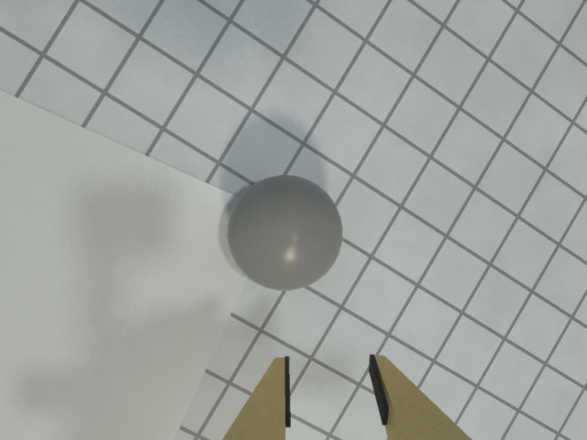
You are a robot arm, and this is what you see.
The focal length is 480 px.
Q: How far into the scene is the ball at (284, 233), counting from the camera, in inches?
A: 6.8 in
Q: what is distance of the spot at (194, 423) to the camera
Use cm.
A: 22.0 cm
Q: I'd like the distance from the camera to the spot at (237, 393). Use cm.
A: 22.3 cm
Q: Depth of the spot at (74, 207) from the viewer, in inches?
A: 8.1 in
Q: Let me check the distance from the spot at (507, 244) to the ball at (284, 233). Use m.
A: 0.131 m
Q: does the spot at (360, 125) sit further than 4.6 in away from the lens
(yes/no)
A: yes
